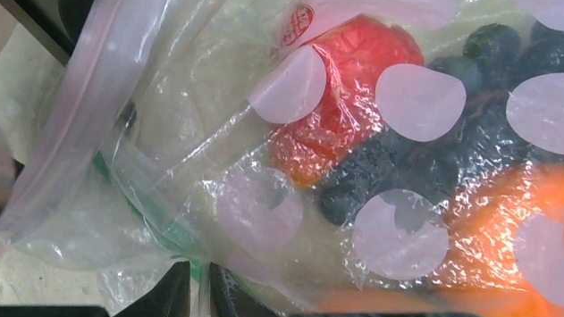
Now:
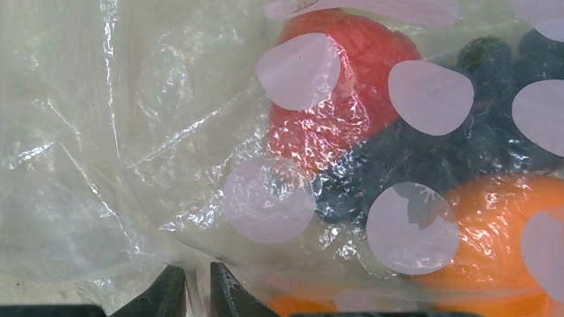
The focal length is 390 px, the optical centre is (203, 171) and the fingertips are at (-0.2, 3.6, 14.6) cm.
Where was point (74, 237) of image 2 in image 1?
[95, 231]
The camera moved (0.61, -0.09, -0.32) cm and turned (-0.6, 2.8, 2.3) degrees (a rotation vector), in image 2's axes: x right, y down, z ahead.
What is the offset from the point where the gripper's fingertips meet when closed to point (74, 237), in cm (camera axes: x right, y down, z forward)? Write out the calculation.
In image 1: (95, 231)
Lens distortion: small
With the camera's turn undone = (95, 231) rotated by (0.6, -2.8, -2.3) degrees = (77, 232)
Parallax in y = 232 - 237 = -5 px, too small to triangulate
Estimated depth ~ 20.0 cm
Right of the camera = (x - centre x) * depth / focal length = (74 - 203) * 20.0 / 390 = -6.6 cm
Down from the camera = (y - centre y) * depth / focal length = (237 - 171) * 20.0 / 390 = 3.4 cm
Offset = (right, down, depth) - fingertips = (-6.6, 3.4, 20.0) - (-0.2, 3.6, 14.6) = (-6.4, -0.2, 5.4) cm
Between the fingers? no
